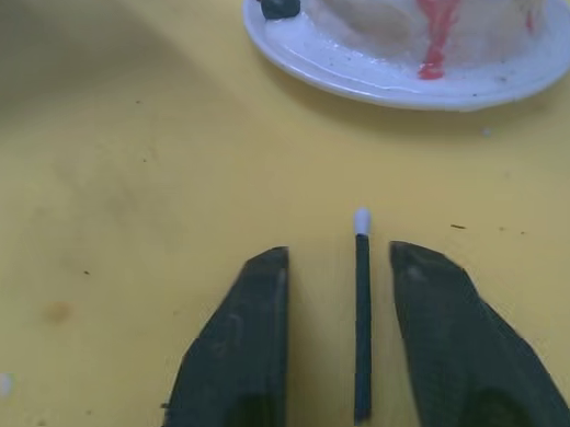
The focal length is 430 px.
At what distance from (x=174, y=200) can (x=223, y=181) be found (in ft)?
0.047

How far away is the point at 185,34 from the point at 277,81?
0.049m

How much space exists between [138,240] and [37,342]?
3.1 cm

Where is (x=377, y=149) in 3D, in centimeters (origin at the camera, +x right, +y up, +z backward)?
(2.8, 2.0, -12.9)

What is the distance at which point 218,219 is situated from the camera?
0.113 metres

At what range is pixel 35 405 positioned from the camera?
0.087 meters

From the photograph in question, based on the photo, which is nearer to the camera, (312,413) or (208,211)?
(312,413)

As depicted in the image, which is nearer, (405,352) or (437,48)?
(405,352)

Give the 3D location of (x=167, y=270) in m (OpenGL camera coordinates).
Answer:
(-0.028, -0.014, -0.104)

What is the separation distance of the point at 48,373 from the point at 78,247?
0.031 metres

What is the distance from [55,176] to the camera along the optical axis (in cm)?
12.4

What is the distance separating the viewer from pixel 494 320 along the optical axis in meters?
0.072

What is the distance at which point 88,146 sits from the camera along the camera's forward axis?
13.2 centimetres

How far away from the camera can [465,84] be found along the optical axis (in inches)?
4.89

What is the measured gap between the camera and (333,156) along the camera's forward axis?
0.419ft

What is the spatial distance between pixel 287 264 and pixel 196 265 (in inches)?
0.89

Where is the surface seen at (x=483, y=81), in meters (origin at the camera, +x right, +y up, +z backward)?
(0.060, 0.040, -0.125)

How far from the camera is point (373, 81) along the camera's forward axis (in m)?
0.127

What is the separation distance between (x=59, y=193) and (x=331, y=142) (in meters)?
0.079

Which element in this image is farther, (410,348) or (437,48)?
(437,48)

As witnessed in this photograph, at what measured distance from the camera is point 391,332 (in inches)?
3.62
